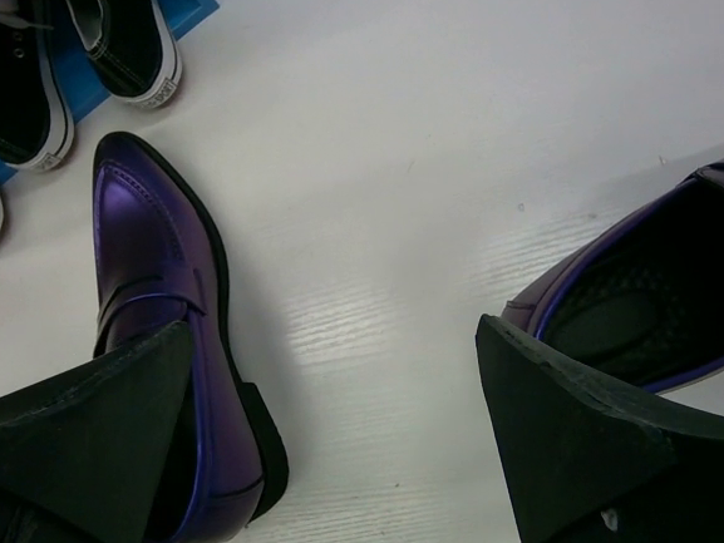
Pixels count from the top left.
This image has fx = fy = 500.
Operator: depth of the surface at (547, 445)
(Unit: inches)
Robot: Approx. 3.9 in.
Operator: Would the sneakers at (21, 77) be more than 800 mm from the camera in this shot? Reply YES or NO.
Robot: NO.
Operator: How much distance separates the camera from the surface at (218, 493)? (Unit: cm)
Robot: Approx. 26.7 cm.
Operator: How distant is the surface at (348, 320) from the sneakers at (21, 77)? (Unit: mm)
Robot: Approx. 335 mm.
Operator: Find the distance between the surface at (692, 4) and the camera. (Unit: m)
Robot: Approx. 0.333 m.
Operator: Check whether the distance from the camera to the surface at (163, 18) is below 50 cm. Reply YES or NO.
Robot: YES.
